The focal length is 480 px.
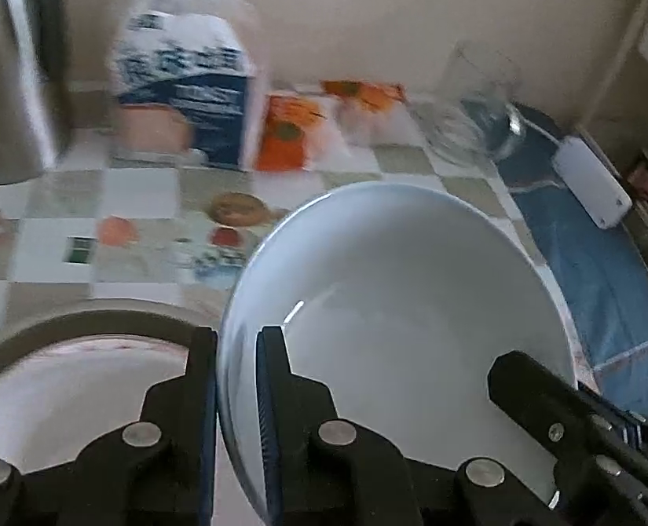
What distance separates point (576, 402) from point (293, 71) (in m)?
0.489

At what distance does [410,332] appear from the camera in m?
0.163

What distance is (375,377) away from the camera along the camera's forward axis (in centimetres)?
15.7

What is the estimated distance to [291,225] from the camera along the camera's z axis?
5.29 inches

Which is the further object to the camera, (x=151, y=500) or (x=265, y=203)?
(x=265, y=203)

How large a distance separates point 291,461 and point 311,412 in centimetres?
1.4

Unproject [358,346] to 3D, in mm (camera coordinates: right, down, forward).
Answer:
(12, 27, 157)

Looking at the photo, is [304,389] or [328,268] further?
[328,268]

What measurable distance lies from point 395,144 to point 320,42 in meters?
0.143

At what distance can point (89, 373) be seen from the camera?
9.99 inches

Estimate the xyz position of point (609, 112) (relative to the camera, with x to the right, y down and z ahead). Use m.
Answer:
(0.485, -0.227, 0.669)

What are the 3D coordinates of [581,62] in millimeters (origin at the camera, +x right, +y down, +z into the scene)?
(402, -281, 606)

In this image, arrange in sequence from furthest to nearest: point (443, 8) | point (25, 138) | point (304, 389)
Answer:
1. point (443, 8)
2. point (25, 138)
3. point (304, 389)

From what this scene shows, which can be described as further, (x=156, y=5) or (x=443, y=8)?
(x=443, y=8)

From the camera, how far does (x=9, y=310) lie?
293 millimetres

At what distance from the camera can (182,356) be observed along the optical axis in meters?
0.266

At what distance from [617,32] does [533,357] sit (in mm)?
675

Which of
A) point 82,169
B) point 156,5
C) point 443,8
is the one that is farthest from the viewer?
point 443,8

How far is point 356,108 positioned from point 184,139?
18.3 cm

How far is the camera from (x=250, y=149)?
413 millimetres

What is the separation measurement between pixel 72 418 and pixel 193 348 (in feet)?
0.624

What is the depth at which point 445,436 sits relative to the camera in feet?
0.515

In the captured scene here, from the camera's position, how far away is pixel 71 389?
0.247 m
